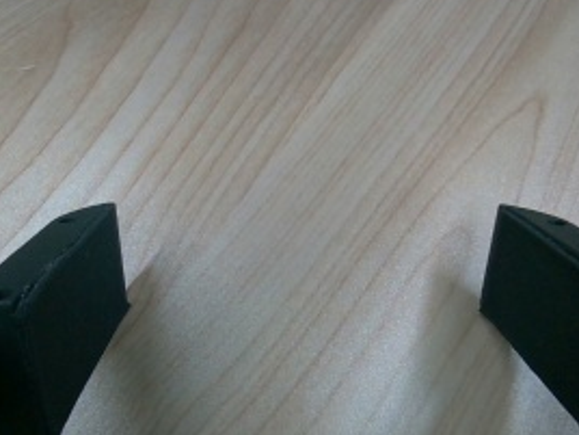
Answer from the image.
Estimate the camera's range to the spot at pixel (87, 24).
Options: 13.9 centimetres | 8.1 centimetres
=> 13.9 centimetres
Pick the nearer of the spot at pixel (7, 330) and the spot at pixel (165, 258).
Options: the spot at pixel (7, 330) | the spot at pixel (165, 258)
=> the spot at pixel (7, 330)
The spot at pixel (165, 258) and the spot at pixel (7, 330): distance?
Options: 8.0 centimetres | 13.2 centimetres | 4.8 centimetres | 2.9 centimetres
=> 4.8 centimetres
